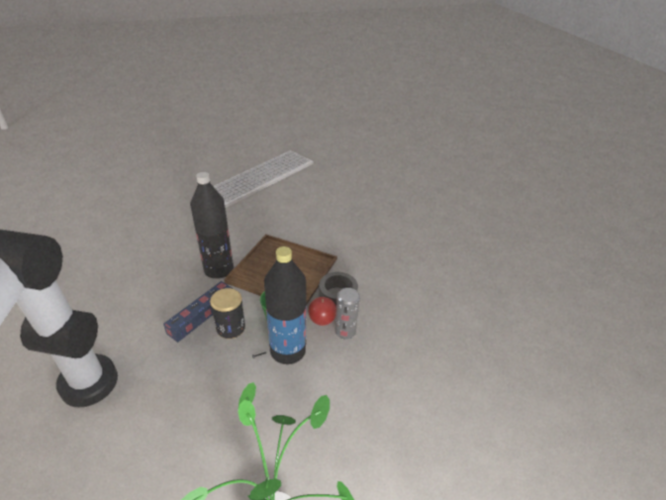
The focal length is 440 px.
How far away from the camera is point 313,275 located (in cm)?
127.1

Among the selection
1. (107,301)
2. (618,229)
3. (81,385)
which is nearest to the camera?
(81,385)

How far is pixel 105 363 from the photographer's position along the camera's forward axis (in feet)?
3.19

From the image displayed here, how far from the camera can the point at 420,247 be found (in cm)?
139.6

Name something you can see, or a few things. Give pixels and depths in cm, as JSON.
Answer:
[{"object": "keyboard", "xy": [261, 176], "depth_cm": 165.4}, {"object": "box", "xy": [192, 315], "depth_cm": 108.5}, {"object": "can", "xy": [228, 313], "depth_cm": 102.3}]

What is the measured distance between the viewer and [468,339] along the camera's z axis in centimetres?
112.2

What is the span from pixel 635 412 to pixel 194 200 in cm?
111.3

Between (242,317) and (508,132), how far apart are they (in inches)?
61.66

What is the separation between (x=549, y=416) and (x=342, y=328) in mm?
480

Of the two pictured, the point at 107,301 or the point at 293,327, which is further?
the point at 107,301

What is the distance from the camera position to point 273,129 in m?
2.01

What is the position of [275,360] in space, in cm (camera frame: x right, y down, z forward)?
(-13.7, 26.3, 104.2)

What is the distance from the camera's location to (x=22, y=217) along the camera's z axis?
143.4 centimetres

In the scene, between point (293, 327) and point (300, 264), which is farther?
point (300, 264)

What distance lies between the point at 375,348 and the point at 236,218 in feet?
2.21

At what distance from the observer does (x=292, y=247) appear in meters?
1.37

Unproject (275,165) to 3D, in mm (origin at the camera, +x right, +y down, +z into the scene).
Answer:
(-225, -327, 1721)

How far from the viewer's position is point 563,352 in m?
1.10
